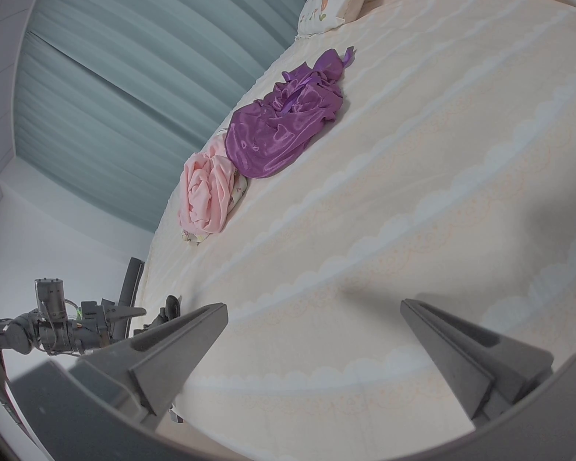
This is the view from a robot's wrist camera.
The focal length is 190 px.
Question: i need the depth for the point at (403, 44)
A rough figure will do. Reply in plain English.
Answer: Looking through the camera, the point at (403, 44) is about 16 centimetres away.

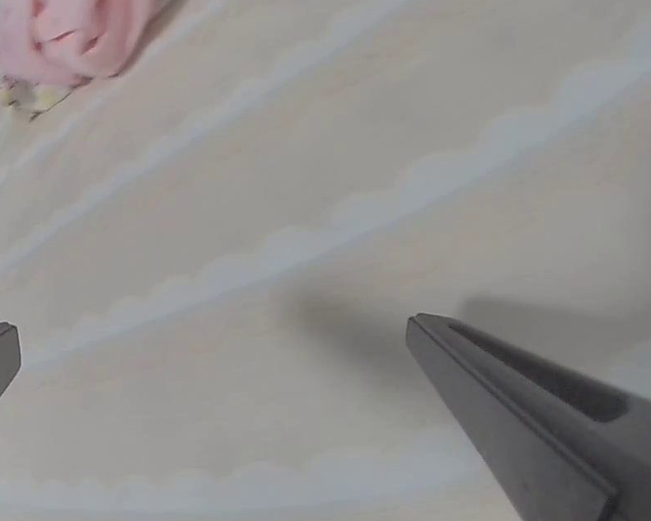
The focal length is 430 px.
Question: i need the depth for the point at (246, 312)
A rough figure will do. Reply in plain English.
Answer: Looking through the camera, the point at (246, 312) is about 16 centimetres away.

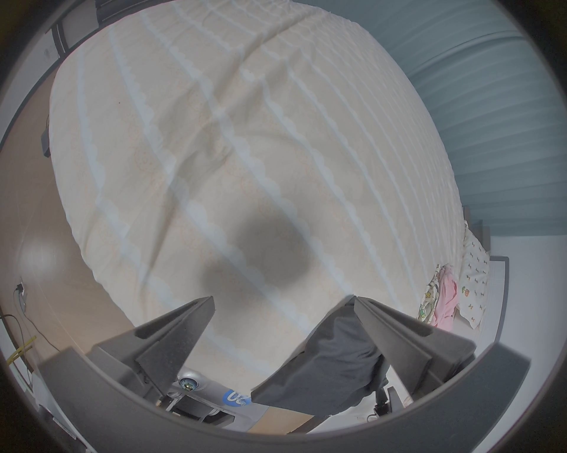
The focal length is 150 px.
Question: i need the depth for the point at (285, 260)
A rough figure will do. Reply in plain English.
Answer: Looking through the camera, the point at (285, 260) is about 17 centimetres away.

